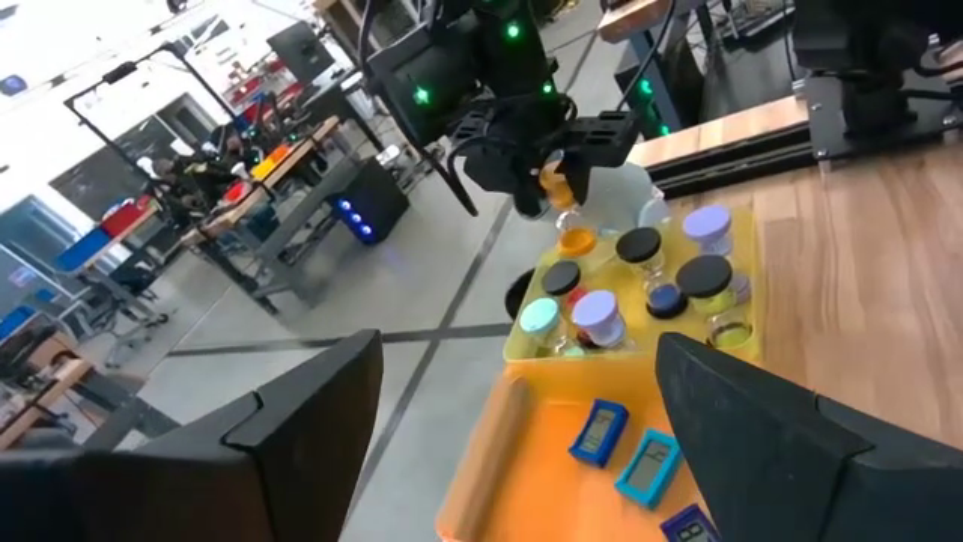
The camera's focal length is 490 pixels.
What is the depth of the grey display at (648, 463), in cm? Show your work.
Actual span ≈ 4.3 cm
Edges: (635, 486), (661, 443)
Span in pixels = sqrt((661 - 635)^2 + (486 - 443)^2) = 50 px
Distance from the camera = focal length * actual span / span in pixels = 490 * 4.3 / 50 = 42.1 cm
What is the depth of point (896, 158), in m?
0.52
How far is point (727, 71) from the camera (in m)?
2.49
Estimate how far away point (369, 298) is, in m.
3.11
